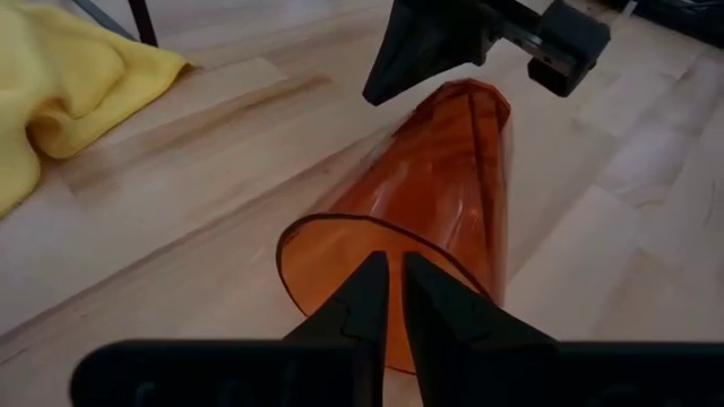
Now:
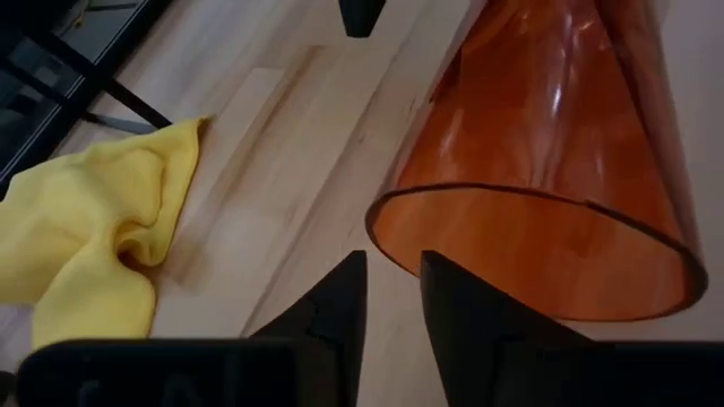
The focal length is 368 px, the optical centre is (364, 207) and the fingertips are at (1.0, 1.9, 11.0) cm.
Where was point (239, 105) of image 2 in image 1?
[231, 76]
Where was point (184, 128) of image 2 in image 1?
[167, 58]
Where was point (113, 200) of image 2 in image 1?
[53, 71]
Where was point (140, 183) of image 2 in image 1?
[89, 74]
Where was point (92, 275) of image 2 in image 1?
out of view
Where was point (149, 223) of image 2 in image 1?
[75, 114]
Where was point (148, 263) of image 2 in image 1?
[50, 152]
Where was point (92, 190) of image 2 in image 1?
[34, 47]
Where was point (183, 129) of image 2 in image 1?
[166, 58]
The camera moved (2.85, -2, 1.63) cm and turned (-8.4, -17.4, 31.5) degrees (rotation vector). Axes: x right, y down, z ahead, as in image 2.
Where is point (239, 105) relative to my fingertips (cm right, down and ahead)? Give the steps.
Same point in image 1: (231, 76)
Lens distortion: small
With the camera's turn undone = (231, 76) rotated by (8.4, 17.4, -31.5) degrees = (280, 87)
Shift in x = 280 - 239 = 41 px
Pixels from centre = 280 - 364 = -84 px
Depth = (focal length * move right - pixels from centre * move ahead) / shift = (368 * 2.85 - (-84) * 1.63) / 41 = (1048.8 - (-136.92)) / 41 = 1185.72 / 41 = 28.9 cm
Right of the camera ~ -10.0 cm
Down from the camera ~ -8.1 cm
Offset = (right, down, depth) - fingertips = (-10.0, -8.1, 28.9) - (1.0, 1.9, 11.0) = (-11.0, -10.0, 17.9) cm
If I closed now, would that point be between the fingertips? no
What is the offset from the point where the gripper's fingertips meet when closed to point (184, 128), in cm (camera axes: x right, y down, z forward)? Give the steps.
Same point in image 1: (167, 58)
Lens distortion: small
With the camera's turn undone = (167, 58) rotated by (8.4, 17.4, -31.5) degrees = (228, 107)
Shift in x = 228 - 184 = 44 px
Pixels from centre = 228 - 364 = -136 px
Depth = (focal length * move right - pixels from centre * move ahead) / shift = (368 * 2.85 - (-136) * 1.63) / 44 = (1048.8 - (-221.68)) / 44 = 1270.48 / 44 = 28.9 cm
Right of the camera ~ -14.3 cm
Down from the camera ~ -6.3 cm
Offset = (right, down, depth) - fingertips = (-14.3, -6.3, 28.9) - (1.0, 1.9, 11.0) = (-15.3, -8.2, 17.9) cm
If I closed now, would that point be between the fingertips? no
